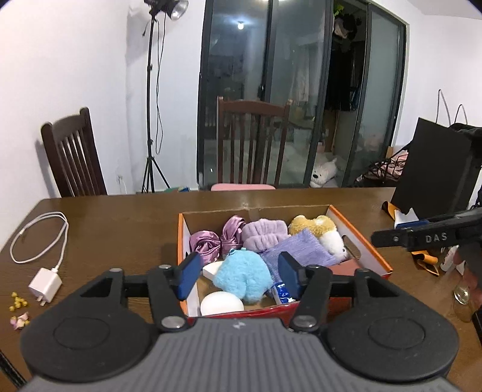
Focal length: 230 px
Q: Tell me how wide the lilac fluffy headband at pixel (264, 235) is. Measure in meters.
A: Approx. 0.056 m.
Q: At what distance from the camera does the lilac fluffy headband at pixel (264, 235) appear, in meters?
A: Approx. 0.401 m.
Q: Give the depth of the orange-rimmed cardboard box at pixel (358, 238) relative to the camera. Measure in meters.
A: Approx. 0.383 m.
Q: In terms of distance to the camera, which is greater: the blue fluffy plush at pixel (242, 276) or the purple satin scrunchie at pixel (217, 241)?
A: The purple satin scrunchie.
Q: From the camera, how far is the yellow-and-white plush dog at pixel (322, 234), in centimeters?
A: Approx. 42.2 cm.
